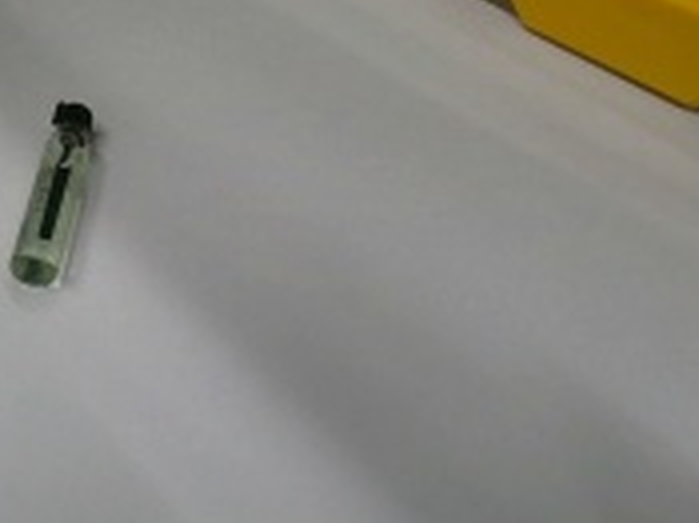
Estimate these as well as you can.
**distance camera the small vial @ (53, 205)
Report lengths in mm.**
186

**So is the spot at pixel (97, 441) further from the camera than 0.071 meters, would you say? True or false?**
true

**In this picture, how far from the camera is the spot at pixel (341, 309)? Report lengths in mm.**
175

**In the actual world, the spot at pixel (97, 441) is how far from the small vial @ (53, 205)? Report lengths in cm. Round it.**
6

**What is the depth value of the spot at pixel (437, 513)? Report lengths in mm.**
146

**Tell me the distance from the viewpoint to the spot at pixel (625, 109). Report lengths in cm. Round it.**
22

